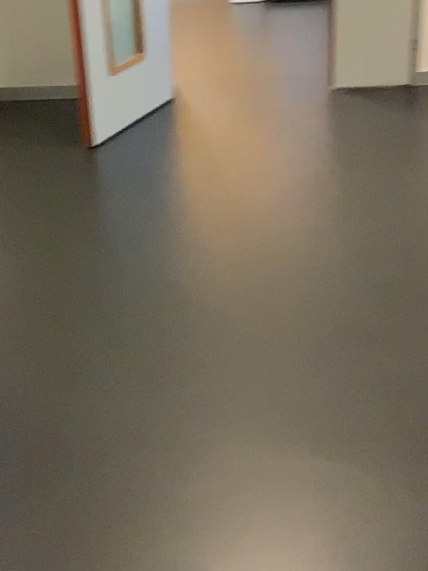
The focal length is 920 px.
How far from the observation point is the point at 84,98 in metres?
4.27

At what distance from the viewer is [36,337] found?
9.35ft

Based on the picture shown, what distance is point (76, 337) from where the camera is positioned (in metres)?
2.84

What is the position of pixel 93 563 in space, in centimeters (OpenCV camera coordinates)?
(-25, 58, 199)

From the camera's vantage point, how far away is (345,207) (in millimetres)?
3624

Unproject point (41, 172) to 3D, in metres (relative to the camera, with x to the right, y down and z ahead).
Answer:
(-0.78, -0.51, 4.15)

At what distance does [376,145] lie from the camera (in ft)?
14.0

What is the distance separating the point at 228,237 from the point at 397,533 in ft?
5.25

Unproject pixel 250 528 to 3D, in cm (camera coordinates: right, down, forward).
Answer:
(8, 53, 207)

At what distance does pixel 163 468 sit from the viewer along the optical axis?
2.27m

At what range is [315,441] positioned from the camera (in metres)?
2.33

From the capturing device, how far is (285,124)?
182 inches

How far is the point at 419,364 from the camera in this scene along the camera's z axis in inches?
103
